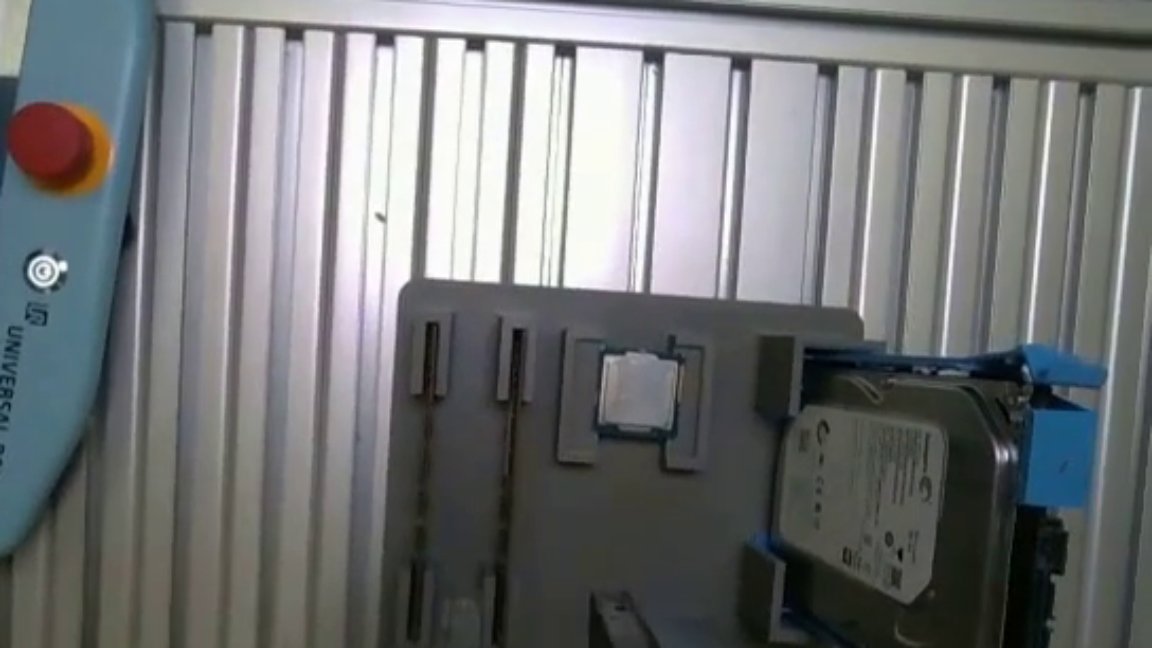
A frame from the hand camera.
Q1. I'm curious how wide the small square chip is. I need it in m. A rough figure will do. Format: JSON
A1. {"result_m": 0.03}

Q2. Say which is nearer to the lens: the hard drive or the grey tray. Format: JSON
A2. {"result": "hard drive"}

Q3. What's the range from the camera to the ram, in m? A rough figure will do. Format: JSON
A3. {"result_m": 0.36}

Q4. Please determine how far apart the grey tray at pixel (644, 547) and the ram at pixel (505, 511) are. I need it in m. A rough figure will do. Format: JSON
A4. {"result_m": 0.06}

